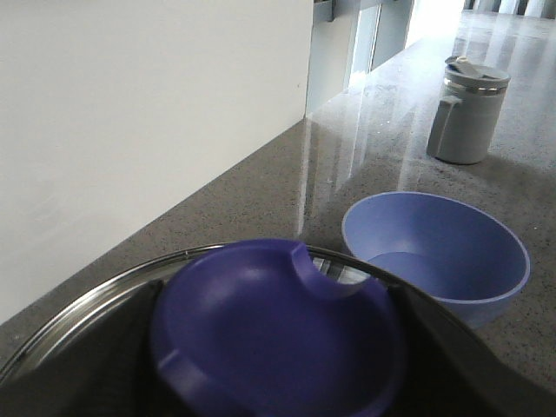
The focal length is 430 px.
Query: Estimate the depth separation of the spot at x=414, y=66 relative to the spot at x=182, y=155. I need it in metres.
Result: 0.61 m
Query: I'd like to know which is nearer the camera: the spot at x=484, y=164 or the spot at x=129, y=213.
Result: the spot at x=129, y=213
Query: Tell me how far into the scene the spot at x=314, y=164 sits, measured from the camera. I need it in metres.
Result: 0.61 m
Query: the depth at the spot at x=433, y=268? I need it in metres.
Result: 0.41 m
Query: Estimate how far from the lens the spot at x=446, y=201 is. I need it in metres.
Result: 0.41 m
